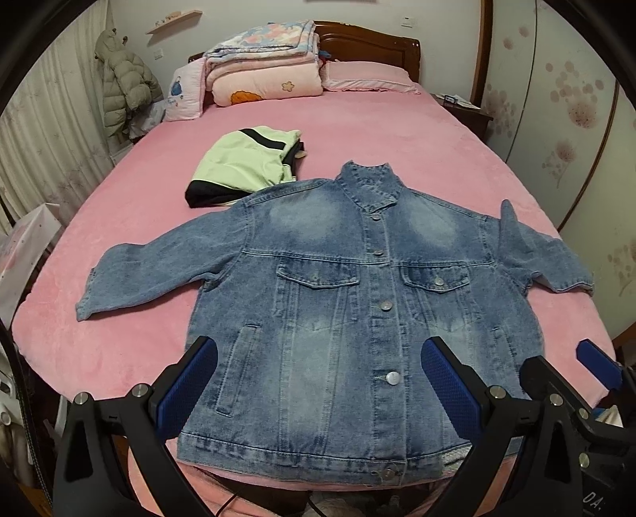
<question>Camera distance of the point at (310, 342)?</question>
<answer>29.7cm</answer>
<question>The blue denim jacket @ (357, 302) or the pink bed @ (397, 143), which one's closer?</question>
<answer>The blue denim jacket</answer>
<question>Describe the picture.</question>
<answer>A blue denim jacket is spread out on a pink bed in a bedroom, with a folded green and black garment behind it and black gripper arms with blue pads in front.</answer>
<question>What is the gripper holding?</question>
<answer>Nothing visible</answer>
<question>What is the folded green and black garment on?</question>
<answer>The pink bed</answer>
